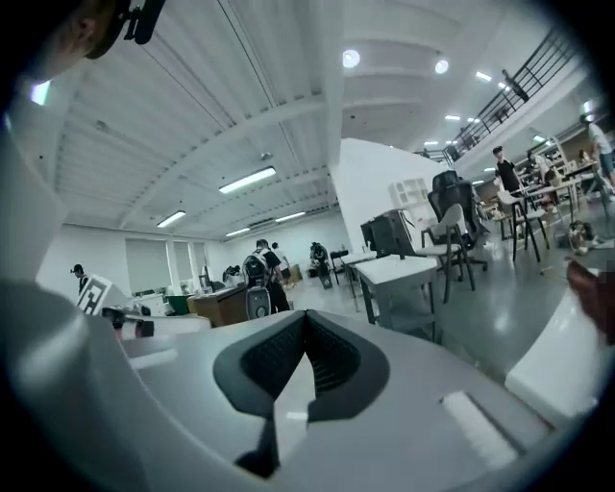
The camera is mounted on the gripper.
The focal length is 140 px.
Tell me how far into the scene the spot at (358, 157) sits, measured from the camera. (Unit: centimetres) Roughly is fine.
331 centimetres.
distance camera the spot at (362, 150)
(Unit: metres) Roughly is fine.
3.37 metres.
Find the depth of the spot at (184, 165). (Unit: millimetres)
1751 millimetres.
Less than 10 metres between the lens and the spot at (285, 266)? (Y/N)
Y.
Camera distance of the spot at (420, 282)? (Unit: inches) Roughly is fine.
27 inches.
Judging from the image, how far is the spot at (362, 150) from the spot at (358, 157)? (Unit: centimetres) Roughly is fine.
31 centimetres.
